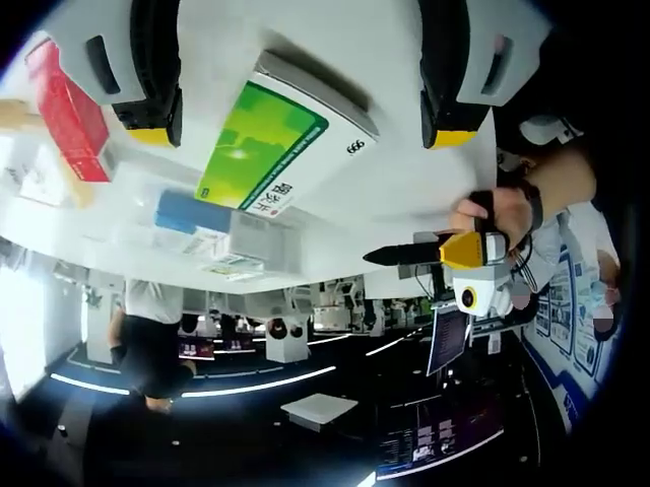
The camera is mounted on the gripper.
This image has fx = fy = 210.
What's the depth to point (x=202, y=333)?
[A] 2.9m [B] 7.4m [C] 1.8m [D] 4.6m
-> [A] 2.9m
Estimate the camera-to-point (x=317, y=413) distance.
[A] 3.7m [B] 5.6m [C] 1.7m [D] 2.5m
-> [D] 2.5m
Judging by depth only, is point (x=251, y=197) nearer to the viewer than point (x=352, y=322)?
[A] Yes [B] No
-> [A] Yes
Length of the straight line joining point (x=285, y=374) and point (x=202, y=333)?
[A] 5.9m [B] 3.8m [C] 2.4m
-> [C] 2.4m
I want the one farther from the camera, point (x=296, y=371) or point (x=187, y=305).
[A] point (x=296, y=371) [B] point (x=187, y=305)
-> [A] point (x=296, y=371)
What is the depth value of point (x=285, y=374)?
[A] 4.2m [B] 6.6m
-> [A] 4.2m
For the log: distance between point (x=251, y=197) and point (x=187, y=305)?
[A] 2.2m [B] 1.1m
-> [A] 2.2m
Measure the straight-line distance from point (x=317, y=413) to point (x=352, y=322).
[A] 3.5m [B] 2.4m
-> [B] 2.4m
